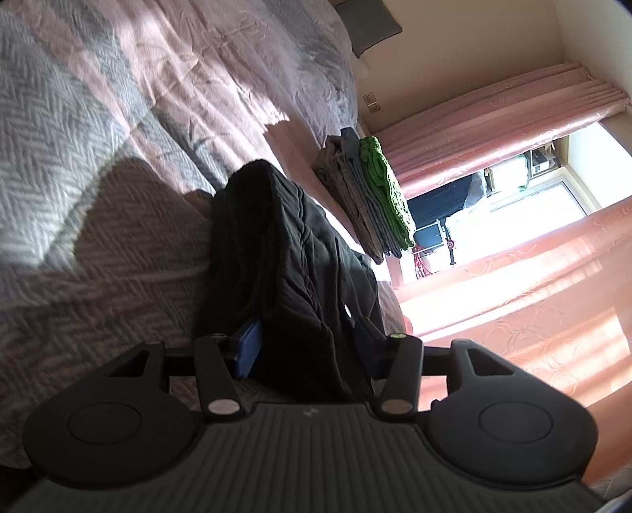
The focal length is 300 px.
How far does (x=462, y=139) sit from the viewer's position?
1603 mm

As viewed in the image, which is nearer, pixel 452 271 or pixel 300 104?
pixel 300 104

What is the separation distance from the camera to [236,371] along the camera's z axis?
0.088 m

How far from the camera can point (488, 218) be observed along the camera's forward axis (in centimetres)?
210.0

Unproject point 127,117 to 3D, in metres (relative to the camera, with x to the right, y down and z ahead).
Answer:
(-0.157, -0.115, 0.199)

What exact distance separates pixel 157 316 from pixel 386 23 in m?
2.181

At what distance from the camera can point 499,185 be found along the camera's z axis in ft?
6.876

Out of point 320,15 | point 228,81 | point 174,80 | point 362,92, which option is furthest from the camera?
point 362,92

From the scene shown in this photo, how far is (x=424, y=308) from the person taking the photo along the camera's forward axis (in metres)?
1.252

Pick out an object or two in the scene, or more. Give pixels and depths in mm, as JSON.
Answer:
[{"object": "dark garment", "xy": [284, 253], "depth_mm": 172}, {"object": "grey-and-pink herringbone bedspread", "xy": [99, 197], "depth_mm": 149}]

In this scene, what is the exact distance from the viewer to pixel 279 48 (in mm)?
754

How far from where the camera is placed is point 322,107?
912mm

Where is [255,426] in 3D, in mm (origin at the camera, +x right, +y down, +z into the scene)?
(-12, 37, 54)

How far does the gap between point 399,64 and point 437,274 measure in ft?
5.234

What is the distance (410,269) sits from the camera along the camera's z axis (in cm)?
172.5

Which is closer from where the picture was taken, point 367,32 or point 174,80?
point 174,80

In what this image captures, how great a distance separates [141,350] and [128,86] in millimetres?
255

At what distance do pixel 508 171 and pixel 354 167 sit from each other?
6.859ft
